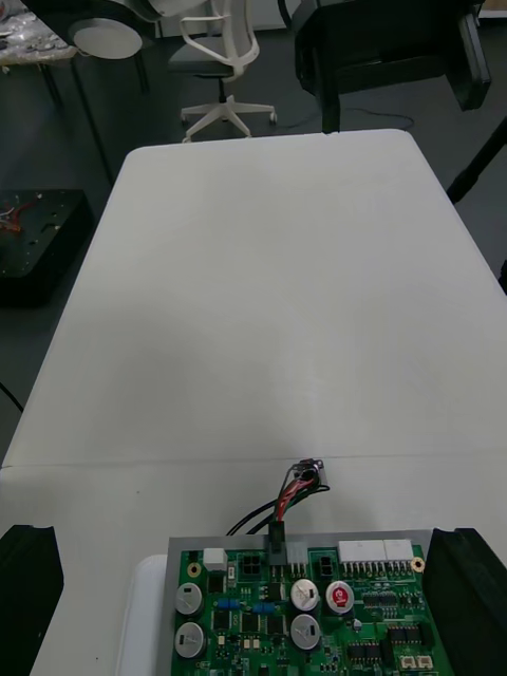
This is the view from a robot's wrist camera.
| pixel (189, 208) z distance from camera | 89.0cm |
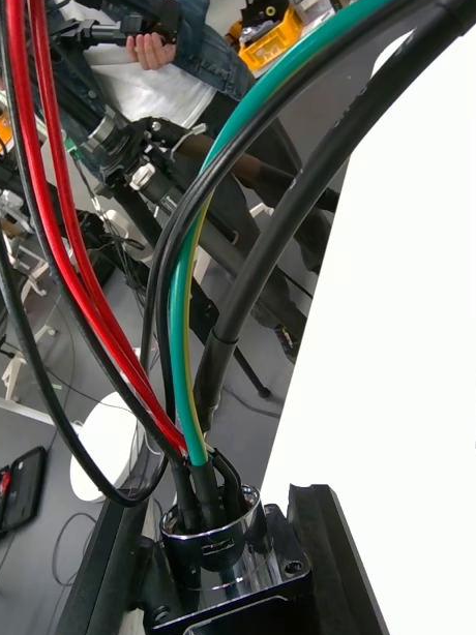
| pixel (375, 275) z distance from camera | 53.5cm |
